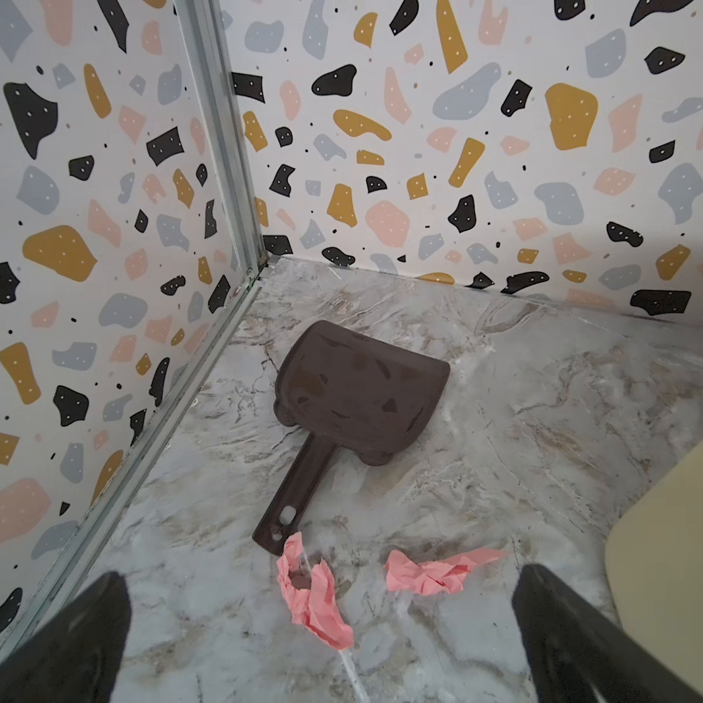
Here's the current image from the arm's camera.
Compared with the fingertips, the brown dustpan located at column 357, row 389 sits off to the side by 0.042m right.
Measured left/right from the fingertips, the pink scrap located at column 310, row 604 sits 0.005m left.
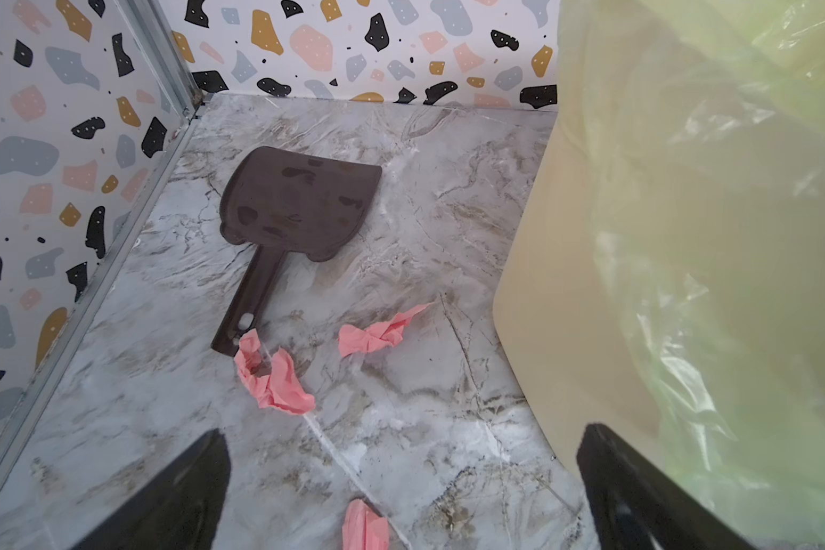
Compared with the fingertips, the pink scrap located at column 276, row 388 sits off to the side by 0.098m left.
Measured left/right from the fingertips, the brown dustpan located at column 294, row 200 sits 0.118m left.
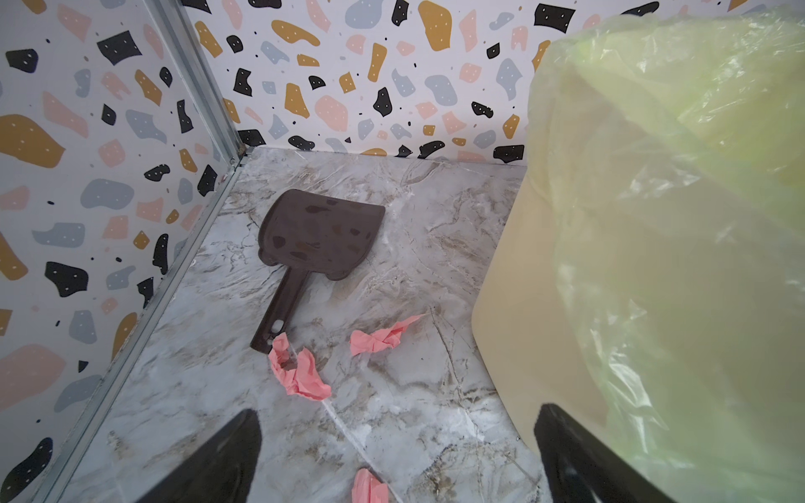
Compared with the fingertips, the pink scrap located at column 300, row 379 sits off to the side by 0.096m left.
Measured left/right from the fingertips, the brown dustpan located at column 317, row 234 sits 0.110m left.
